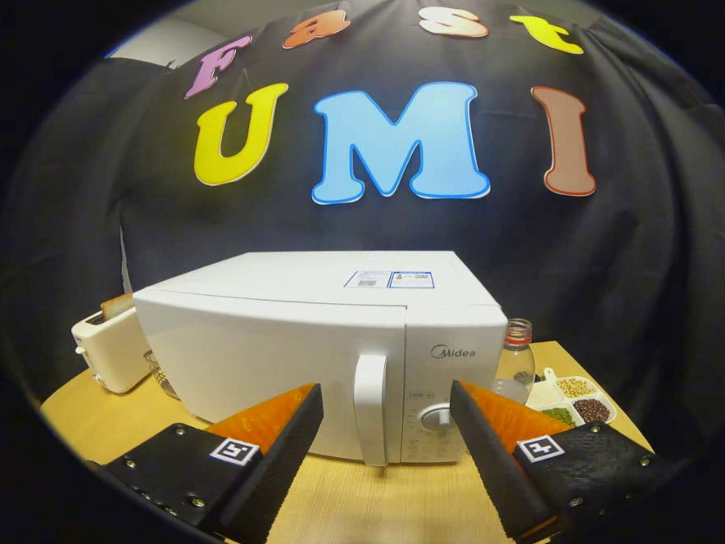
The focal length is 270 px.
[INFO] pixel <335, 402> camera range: 19.4 cm.
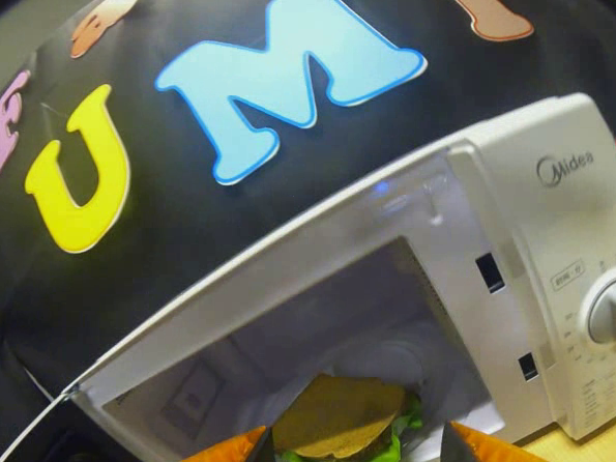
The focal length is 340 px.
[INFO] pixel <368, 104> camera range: 42.8 cm.
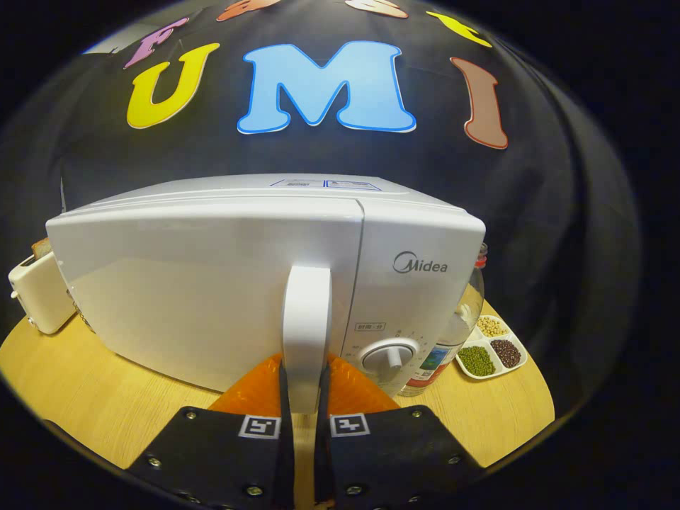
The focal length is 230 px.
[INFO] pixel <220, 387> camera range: 16.8 cm.
